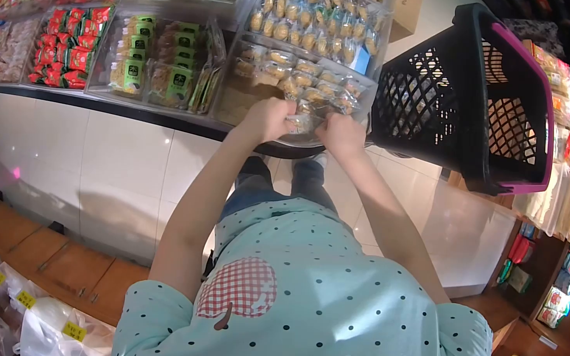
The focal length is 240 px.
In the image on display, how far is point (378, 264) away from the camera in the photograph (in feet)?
0.72

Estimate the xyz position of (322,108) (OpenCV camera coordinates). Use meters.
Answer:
(0.080, -0.151, 0.498)

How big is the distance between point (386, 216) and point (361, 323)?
7.97 inches

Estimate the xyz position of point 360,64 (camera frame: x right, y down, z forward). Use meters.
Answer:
(0.168, -0.256, 0.476)

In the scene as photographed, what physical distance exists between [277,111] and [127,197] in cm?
125.9

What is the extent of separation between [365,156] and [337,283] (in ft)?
0.78

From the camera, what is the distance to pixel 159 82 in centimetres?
42.1

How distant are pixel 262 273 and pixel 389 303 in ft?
0.40

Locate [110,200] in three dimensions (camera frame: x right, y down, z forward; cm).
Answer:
(-105.5, 12.0, 116.5)

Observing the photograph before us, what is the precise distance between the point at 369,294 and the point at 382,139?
564mm

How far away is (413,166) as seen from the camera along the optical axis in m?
1.61

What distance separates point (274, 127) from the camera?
38.8cm

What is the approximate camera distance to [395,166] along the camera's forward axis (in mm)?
1577

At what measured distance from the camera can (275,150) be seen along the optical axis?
0.58m

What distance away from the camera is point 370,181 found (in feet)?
1.18

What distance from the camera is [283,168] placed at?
4.495 ft

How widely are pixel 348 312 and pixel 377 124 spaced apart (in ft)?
2.05

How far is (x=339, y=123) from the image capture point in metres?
0.40
